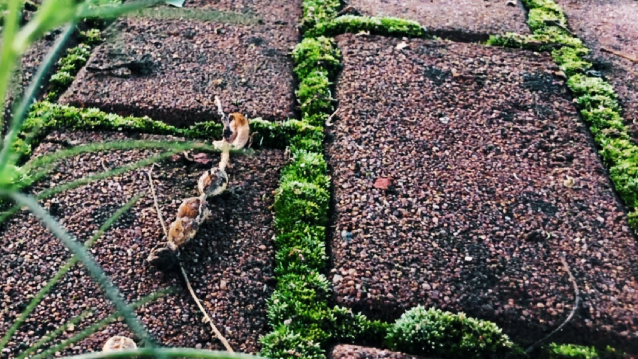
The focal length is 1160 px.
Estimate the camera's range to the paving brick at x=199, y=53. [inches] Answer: 20.6 inches
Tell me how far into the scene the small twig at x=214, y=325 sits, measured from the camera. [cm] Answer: 35.6 centimeters
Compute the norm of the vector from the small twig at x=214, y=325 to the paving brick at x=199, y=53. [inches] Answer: 7.4 inches
